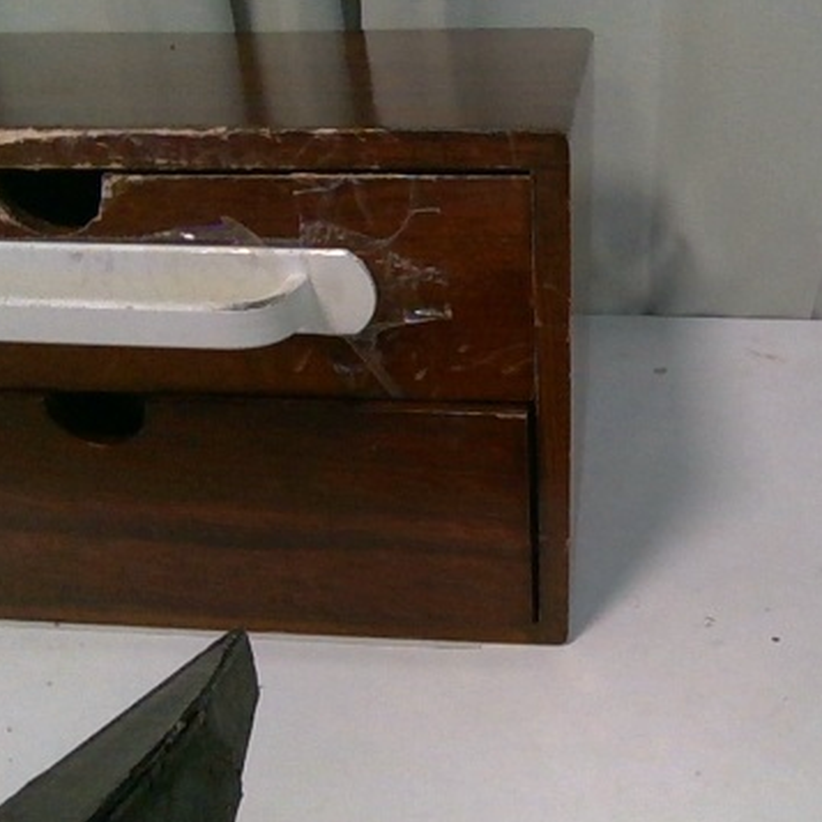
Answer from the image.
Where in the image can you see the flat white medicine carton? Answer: I don't see any flat white medicine carton in this image.
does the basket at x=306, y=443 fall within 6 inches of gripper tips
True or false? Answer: I don't see the basket anywhere in the frame.
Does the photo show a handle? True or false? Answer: true
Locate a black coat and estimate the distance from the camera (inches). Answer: No black coat in view, so I can't say.
